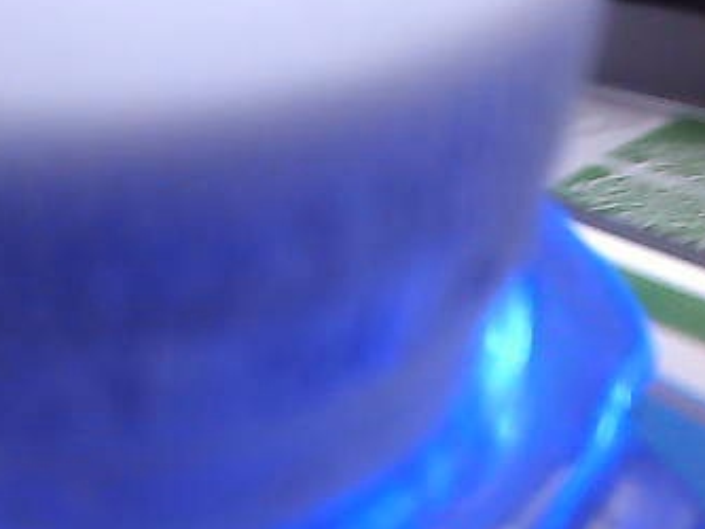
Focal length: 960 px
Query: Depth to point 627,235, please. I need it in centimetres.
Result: 37.8 cm.
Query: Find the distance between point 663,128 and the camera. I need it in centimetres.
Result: 45.2 cm.
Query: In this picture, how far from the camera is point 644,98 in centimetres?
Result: 47.5 cm.
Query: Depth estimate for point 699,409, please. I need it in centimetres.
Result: 31.7 cm.
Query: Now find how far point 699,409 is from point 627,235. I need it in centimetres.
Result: 8.3 cm.
